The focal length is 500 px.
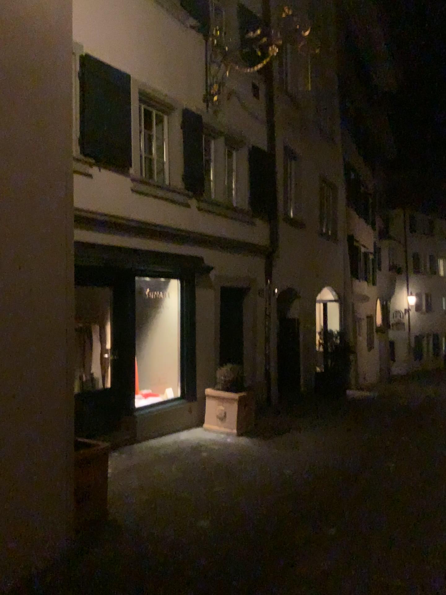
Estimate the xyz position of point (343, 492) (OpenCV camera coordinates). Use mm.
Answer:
(1116, 1849, 4566)

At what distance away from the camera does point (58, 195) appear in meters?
3.06

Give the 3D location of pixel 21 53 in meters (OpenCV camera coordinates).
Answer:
(-1.15, -1.36, 2.84)

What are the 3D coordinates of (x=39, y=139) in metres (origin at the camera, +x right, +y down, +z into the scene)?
(-1.08, -0.90, 2.95)

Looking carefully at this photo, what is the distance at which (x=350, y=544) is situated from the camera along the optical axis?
11.6 feet

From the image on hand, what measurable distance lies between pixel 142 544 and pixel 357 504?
193 centimetres

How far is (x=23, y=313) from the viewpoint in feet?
9.27

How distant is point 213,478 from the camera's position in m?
4.88

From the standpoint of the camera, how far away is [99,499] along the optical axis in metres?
4.00

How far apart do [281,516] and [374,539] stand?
0.75 metres

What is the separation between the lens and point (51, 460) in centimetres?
301

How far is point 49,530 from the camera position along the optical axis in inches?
117

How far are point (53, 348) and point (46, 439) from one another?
1.76 feet

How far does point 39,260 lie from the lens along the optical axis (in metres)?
2.94

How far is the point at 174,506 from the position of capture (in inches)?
162
